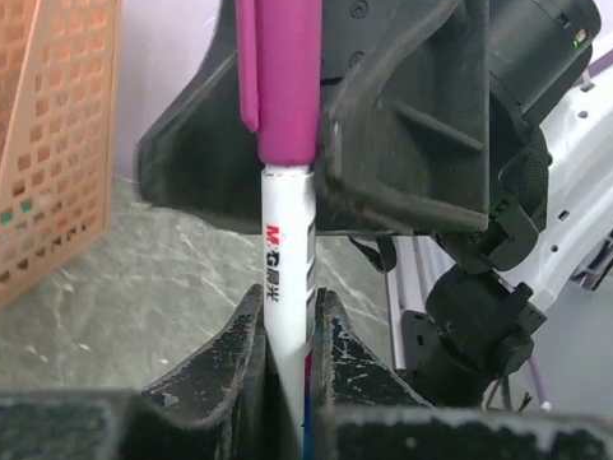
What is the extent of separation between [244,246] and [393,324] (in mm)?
189

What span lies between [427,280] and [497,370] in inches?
9.05

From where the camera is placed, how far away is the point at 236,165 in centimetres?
13.7

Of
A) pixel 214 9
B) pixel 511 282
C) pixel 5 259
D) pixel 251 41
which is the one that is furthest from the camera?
pixel 214 9

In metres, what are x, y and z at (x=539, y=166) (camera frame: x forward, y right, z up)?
(0.292, 0.126, 0.034)

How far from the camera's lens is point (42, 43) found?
40.2cm

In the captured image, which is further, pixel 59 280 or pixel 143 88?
pixel 143 88

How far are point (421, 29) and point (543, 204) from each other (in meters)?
0.209

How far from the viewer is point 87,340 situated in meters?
0.474

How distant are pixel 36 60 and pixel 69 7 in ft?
0.156

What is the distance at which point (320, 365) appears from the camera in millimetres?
91

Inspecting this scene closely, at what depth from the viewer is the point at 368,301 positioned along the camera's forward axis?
2.000 feet

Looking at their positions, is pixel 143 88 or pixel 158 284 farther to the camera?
pixel 143 88

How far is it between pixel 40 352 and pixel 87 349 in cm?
3.6

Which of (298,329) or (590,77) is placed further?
(590,77)

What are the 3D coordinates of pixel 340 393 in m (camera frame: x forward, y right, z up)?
(0.078, 0.005, -0.023)

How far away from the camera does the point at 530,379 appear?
56.7 cm

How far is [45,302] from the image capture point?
0.497 metres

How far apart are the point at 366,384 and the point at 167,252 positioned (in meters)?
0.533

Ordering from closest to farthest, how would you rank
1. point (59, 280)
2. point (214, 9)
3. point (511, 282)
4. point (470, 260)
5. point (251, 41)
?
point (251, 41)
point (470, 260)
point (511, 282)
point (59, 280)
point (214, 9)

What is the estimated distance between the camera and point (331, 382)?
0.272ft

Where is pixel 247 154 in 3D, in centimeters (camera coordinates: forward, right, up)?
(14.2, -1.5, 1.9)

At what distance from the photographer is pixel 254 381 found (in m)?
0.086
